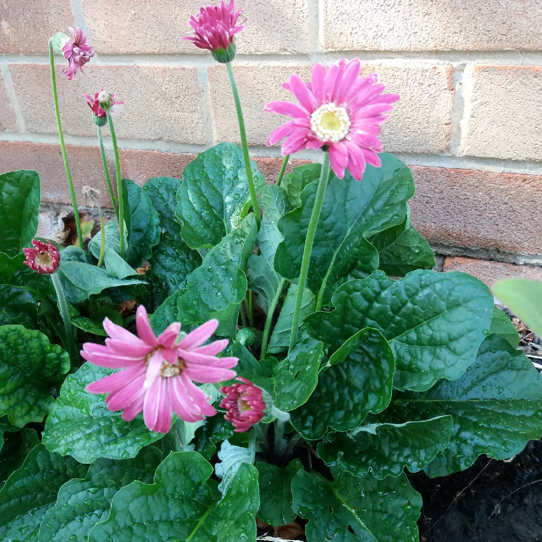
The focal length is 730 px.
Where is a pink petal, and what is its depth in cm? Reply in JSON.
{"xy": [116, 380], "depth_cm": 40.8}
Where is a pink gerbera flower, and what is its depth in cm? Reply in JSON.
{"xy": [158, 371], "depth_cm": 39.8}
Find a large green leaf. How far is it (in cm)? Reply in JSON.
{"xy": [413, 322], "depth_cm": 54.9}
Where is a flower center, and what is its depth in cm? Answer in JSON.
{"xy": [330, 123], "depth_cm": 43.8}
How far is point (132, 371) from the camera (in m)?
0.410
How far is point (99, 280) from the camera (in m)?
0.654
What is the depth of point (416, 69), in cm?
70.4
